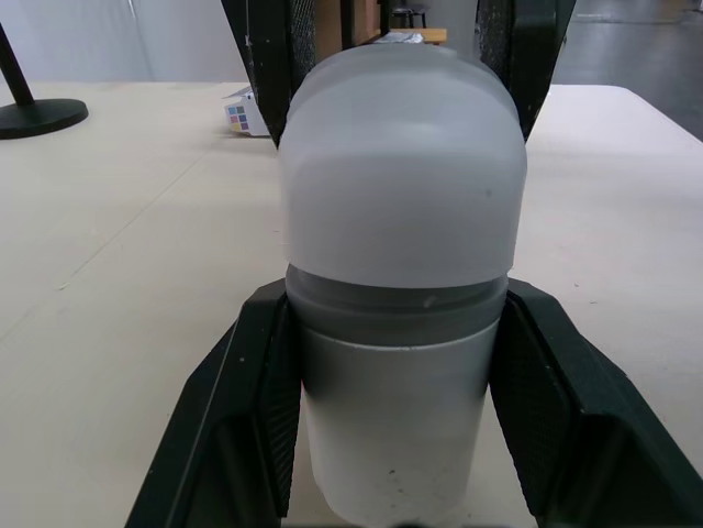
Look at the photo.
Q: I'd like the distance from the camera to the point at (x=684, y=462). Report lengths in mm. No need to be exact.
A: 57 mm.
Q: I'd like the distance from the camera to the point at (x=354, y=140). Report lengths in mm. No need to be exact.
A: 62 mm.
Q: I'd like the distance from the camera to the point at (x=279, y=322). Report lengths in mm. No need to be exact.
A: 74 mm.
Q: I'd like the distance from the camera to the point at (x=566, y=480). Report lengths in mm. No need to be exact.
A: 64 mm.
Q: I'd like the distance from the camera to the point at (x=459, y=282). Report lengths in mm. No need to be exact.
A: 66 mm.
